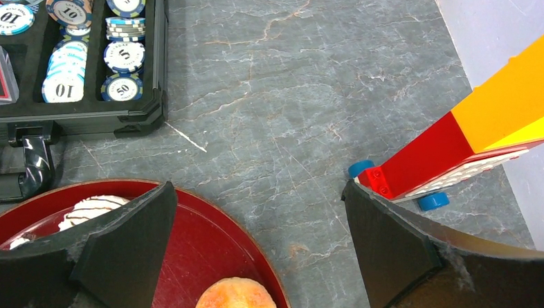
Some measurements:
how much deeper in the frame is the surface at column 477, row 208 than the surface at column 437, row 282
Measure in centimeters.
25.9

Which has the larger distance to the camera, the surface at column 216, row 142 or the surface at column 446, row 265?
surface at column 216, row 142

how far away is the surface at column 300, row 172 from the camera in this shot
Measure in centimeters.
31.9

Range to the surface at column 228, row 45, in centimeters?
37.8

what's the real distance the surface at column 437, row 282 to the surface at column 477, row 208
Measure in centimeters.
32.0

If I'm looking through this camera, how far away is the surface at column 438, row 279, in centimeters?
7.2

